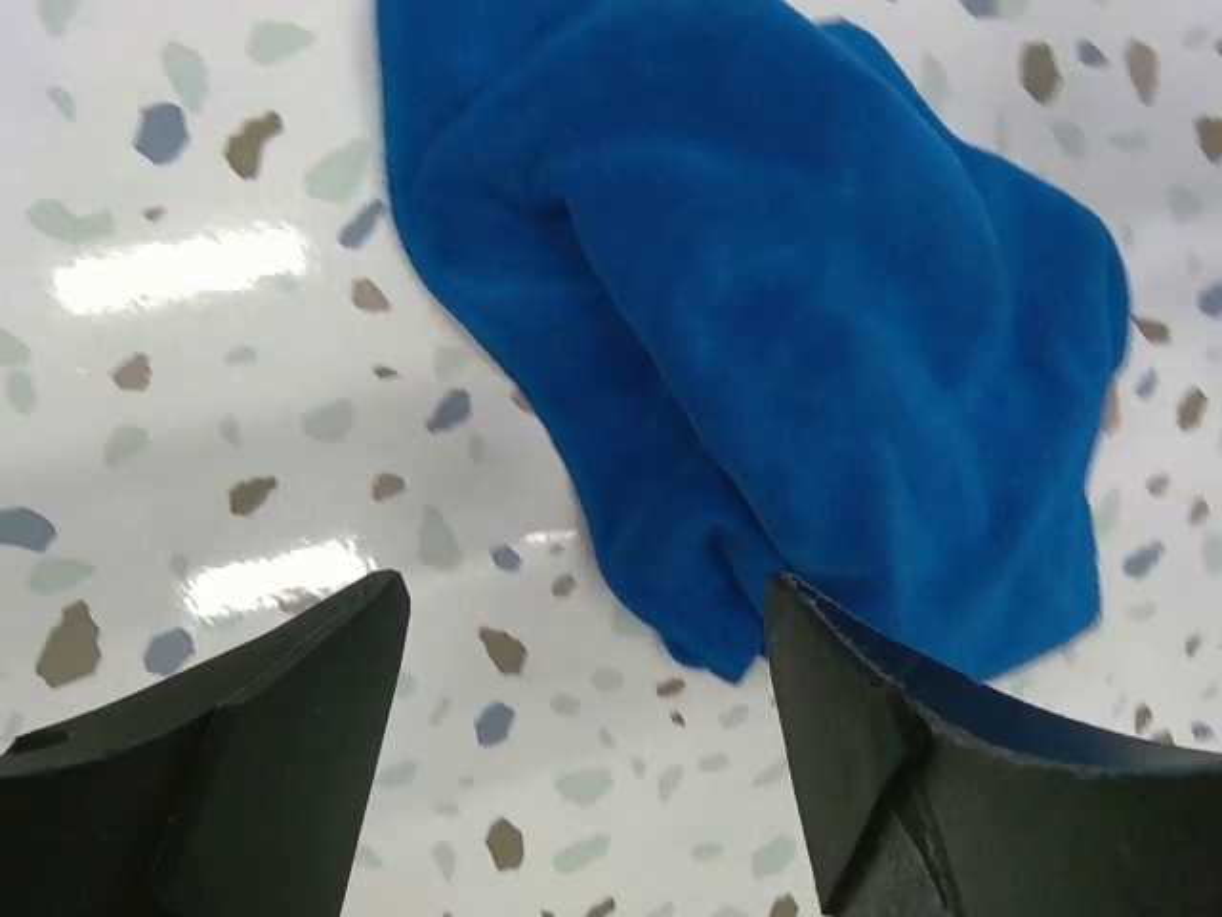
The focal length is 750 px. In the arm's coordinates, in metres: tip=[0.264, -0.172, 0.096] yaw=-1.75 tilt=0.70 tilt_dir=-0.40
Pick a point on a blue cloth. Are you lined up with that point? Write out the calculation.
Blue cloth: pixel (808, 335)
Where the gripper would land if it went straight down: (542, 497)
Error right in the image ≈ 0.069 m
Error up in the image ≈ 0.051 m
Image right, in the arm's axes = (cos(yaw), sin(yaw)) = (cos(-1.75), sin(-1.75)) = (-0.178, -0.984)
Image up, in the arm's axes = (-sin(yaw), cos(yaw)) = (0.984, -0.178)
Move = error right * image right + error up * image up = 0.069 * (-0.178, -0.984) + 0.051 * (0.984, -0.178) = (0.038, -0.077) m
New position = tip + move = (0.264, -0.172) + (0.038, -0.077) = (0.302, -0.249) m
Distance to move = sqrt(0.038^2 + (-0.077)^2) = 0.086 m
Lined up (within 0.02 m)? 0.086 >= 0.02, so no
